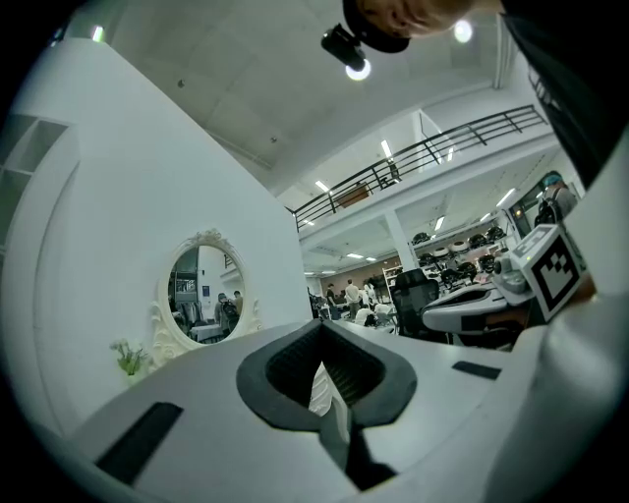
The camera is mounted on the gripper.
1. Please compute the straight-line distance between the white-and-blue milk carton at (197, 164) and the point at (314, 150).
White-and-blue milk carton not found
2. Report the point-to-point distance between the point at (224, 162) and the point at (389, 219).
8.9 ft
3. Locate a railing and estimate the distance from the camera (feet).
(423, 158), 8.3 ft
